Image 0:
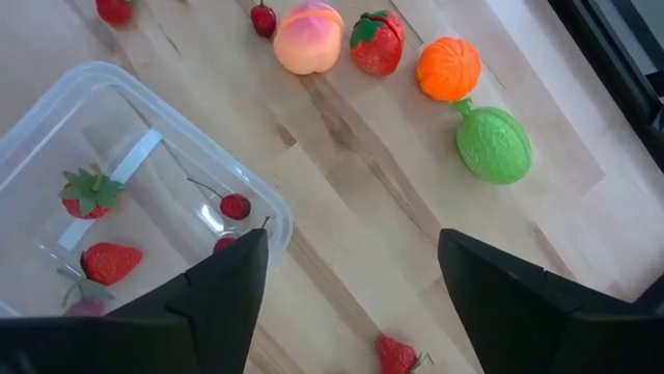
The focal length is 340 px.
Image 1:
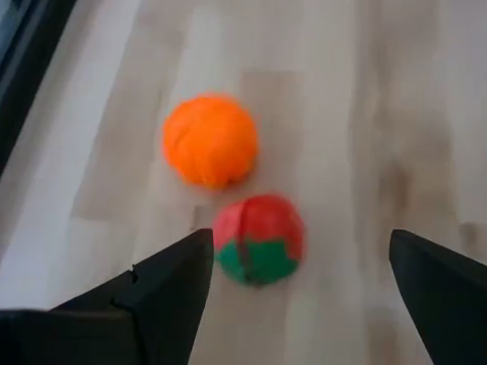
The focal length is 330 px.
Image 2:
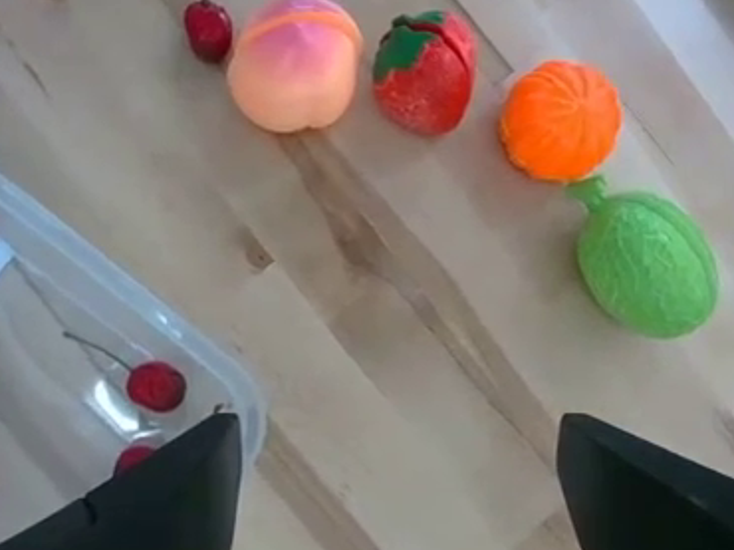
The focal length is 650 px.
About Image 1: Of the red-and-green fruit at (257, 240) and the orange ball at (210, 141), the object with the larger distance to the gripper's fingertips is the orange ball.
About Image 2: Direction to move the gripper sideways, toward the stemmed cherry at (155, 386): left.
